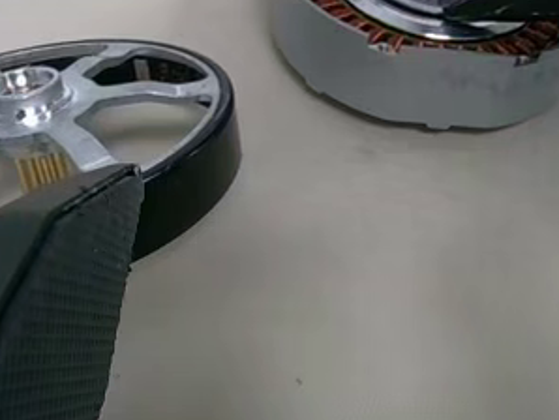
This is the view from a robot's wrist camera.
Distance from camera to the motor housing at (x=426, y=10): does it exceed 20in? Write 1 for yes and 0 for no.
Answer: 0
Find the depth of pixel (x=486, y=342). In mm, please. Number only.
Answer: 146
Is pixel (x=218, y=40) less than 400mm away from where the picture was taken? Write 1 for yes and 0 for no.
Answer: 1
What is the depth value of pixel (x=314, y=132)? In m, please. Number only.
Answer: 0.187
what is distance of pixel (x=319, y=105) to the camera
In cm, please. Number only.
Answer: 19.4
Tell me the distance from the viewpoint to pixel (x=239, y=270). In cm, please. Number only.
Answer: 15.4
